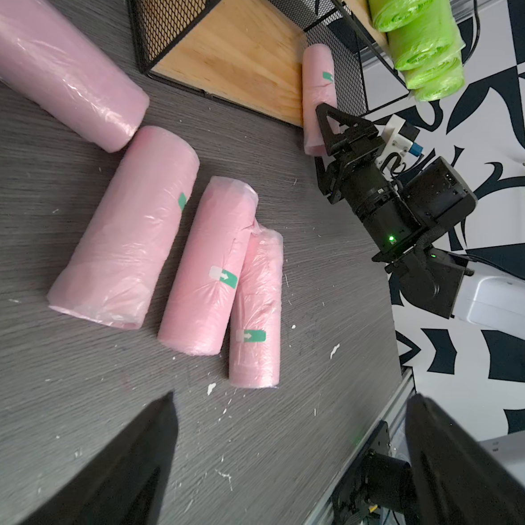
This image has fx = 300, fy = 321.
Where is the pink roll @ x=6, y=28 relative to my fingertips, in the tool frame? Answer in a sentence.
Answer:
Move the gripper 14.6 centimeters left, 11.3 centimeters up and 12.5 centimeters forward.
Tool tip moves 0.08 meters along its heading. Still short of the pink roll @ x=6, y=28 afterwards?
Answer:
yep
